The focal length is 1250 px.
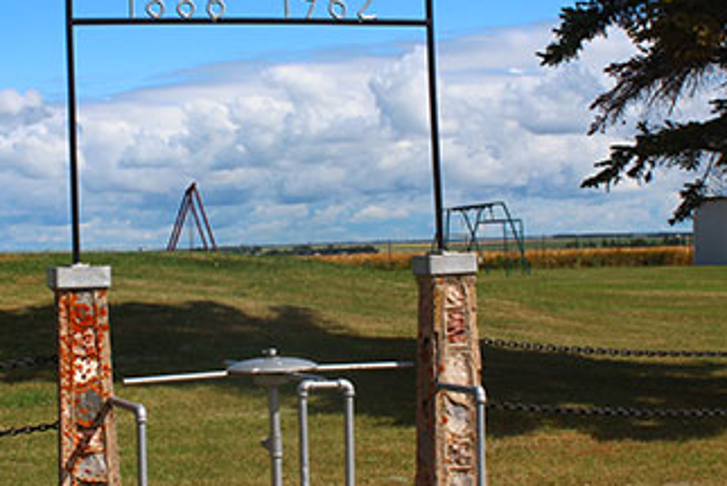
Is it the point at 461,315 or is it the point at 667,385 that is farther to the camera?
the point at 667,385

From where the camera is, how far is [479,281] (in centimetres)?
3114

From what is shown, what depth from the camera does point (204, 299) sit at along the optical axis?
22.0 meters

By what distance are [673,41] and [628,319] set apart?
14205 millimetres

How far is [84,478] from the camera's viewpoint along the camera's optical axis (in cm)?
706

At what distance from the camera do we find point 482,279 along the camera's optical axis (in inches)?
1285

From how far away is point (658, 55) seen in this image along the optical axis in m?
14.1

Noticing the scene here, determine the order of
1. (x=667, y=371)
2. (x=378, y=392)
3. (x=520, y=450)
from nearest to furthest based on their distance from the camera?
(x=520, y=450) → (x=378, y=392) → (x=667, y=371)

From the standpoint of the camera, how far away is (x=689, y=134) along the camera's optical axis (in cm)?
1401

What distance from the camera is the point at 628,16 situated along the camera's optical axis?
45.7 ft

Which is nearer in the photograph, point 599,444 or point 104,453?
point 104,453

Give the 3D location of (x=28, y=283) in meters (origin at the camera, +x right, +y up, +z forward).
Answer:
(-6.11, -0.75, 22.35)

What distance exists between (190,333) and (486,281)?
14.2m

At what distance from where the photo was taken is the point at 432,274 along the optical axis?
7845 mm

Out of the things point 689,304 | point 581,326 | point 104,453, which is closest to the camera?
point 104,453

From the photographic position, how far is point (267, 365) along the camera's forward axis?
22.1 feet

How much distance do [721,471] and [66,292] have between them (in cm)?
671

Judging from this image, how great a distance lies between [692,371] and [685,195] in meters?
4.35

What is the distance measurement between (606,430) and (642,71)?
13.3 feet

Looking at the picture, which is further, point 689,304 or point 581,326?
point 689,304

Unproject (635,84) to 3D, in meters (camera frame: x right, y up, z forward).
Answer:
(3.09, 1.81, 14.47)

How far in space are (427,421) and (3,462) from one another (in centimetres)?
543

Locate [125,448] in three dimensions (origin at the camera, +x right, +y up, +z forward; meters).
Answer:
(-2.35, -2.03, 12.23)
